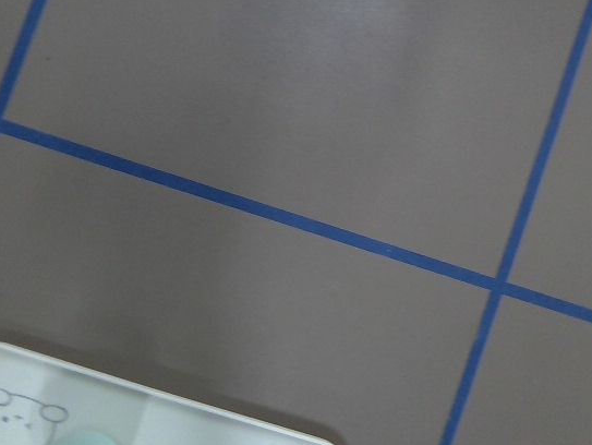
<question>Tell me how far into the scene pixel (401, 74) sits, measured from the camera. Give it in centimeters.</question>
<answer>39.0 cm</answer>
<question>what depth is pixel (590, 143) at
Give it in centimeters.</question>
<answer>40.7 cm</answer>
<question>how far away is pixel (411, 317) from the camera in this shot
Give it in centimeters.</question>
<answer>39.8 cm</answer>
